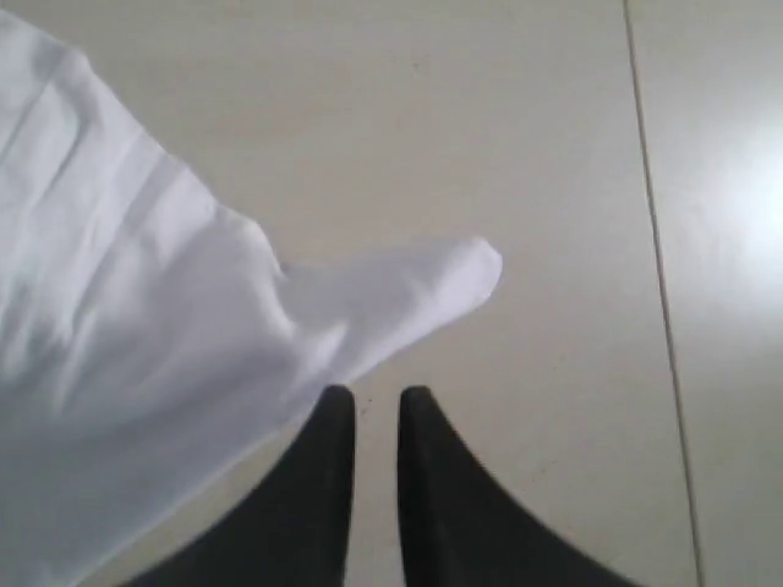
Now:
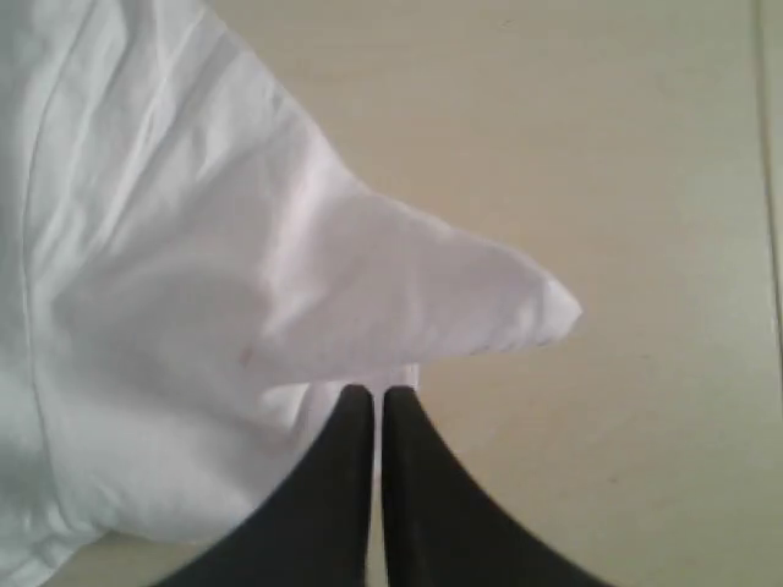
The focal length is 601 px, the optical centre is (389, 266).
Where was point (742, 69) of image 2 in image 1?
[637, 96]
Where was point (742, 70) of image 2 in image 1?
[637, 97]
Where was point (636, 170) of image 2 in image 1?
[552, 199]
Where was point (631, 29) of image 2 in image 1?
[545, 66]
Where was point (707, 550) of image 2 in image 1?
[618, 526]
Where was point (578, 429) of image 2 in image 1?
[511, 442]
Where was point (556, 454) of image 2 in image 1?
[494, 467]
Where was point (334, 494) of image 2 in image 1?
on the gripper
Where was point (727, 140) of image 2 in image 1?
[626, 164]
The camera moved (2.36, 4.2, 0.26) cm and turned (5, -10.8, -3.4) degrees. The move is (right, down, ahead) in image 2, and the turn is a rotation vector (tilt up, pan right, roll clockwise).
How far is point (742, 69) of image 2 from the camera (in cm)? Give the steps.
Same point in image 1: (637, 96)
Lens distortion: small
With the camera's turn undone = (637, 96) rotated by (-5, 10.8, 3.4) degrees = (785, 156)
Parallax in y = 156 − 69 = 87 px
Pixels from centre = 156 − 266 = -110 px
Depth = (focal length × move down − pixels from centre × move ahead) / parallax = (601 × 4.2 − (-110) × 0.26) / 87 = (2524.2 − (-28.6)) / 87 = 2552.8 / 87 = 29.3 cm
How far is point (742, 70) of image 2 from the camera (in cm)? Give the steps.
Same point in image 1: (637, 97)
Lens distortion: small
With the camera's turn undone = (637, 97) rotated by (-5, 10.8, 3.4) degrees = (785, 158)
Parallax in y = 158 − 70 = 88 px
Pixels from centre = 158 − 266 = -108 px
Depth = (focal length × move down − pixels from centre × move ahead) / parallax = (601 × 4.2 − (-108) × 0.26) / 88 = (2524.2 − (-28.08)) / 88 = 2552.28 / 88 = 29.0 cm
